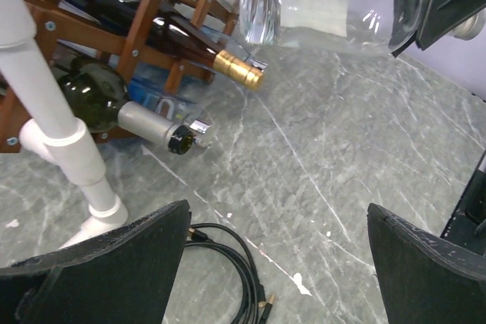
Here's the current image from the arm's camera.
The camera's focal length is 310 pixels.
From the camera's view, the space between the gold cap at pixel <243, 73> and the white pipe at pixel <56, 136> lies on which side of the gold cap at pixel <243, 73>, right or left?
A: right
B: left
B
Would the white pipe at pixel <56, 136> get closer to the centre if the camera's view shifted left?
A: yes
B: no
A
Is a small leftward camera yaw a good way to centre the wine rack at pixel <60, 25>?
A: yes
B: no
A
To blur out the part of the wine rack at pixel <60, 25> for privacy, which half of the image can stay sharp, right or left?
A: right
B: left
A
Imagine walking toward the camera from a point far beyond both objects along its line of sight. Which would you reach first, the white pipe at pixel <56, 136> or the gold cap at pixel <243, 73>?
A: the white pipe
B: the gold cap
B
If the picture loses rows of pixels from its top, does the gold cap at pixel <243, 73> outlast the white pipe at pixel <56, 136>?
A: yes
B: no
B
